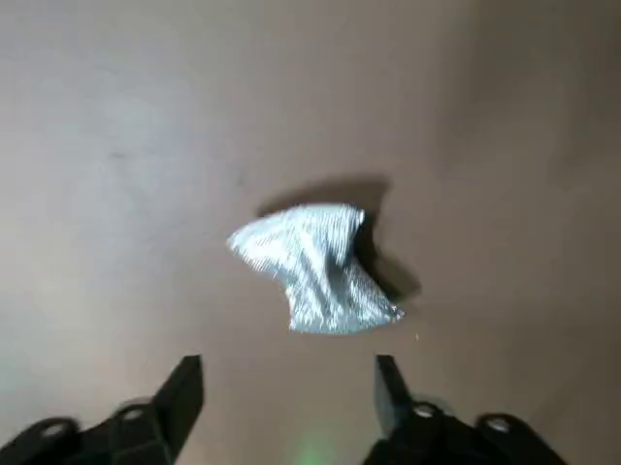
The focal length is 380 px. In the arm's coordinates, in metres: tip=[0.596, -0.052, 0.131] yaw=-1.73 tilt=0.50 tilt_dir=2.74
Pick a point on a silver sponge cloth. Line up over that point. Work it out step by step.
Silver sponge cloth: at (315, 272)
Where the gripper would land: (320, 222)
Gap right in the picture ≈ -0.003 m
Gap up in the picture ≈ -0.040 m
Picture right, in the arm's axes = (cos(yaw), sin(yaw)) = (cos(-1.73), sin(-1.73)) = (-0.159, -0.987)
Picture up, in the arm's axes = (-sin(yaw), cos(yaw)) = (0.987, -0.159)
Move = gap right * picture right + gap up * picture up = -0.003 * (-0.159, -0.987) + (-0.040) * (0.987, -0.159) = (-0.039, 0.009) m
New position = tip + move = (0.596, -0.052) + (-0.039, 0.009) = (0.557, -0.043) m
Distance to move = sqrt((-0.039)^2 + 0.009^2) = 0.040 m
Already lined up (within 0.02 m)? 0.040 >= 0.02, so no
